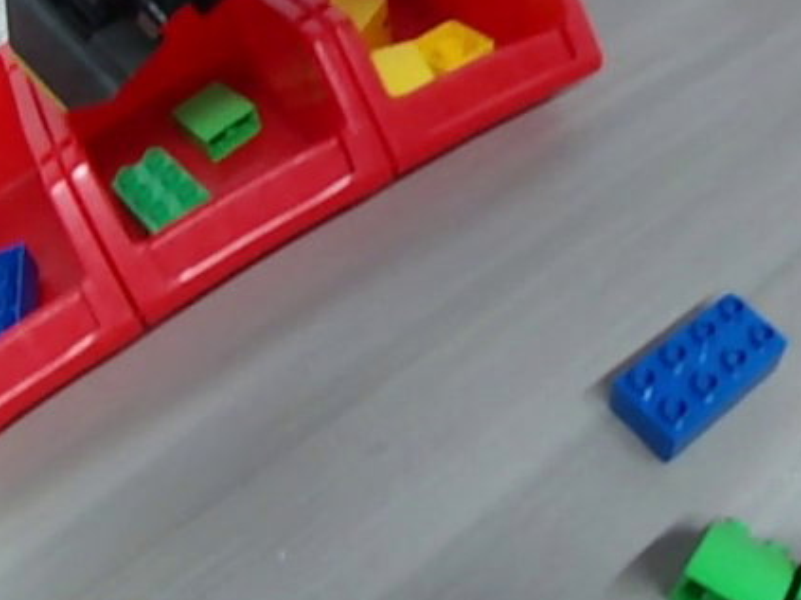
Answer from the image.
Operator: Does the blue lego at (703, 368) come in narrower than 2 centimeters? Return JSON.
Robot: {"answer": false}
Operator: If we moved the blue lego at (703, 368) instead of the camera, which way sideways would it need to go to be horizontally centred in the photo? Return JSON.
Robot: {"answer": "left"}
